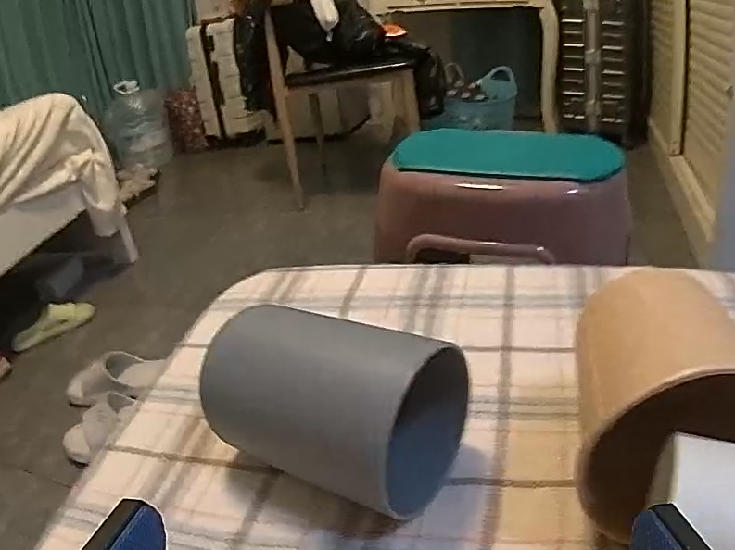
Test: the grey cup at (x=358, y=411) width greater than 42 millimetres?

yes

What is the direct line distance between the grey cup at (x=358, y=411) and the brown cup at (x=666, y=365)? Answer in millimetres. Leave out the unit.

105

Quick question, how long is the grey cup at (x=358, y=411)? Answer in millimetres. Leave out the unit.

116

